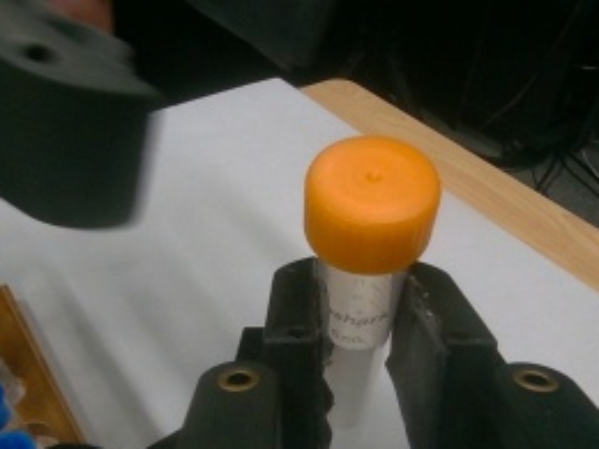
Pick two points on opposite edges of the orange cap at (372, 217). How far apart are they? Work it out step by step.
Physical size ≈ 1.9 cm
Edges: (372, 137), (372, 272)
Apparent size = 272 - 137 = 135 px
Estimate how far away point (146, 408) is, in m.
0.271
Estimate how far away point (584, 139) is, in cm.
158.2
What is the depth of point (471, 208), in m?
0.413
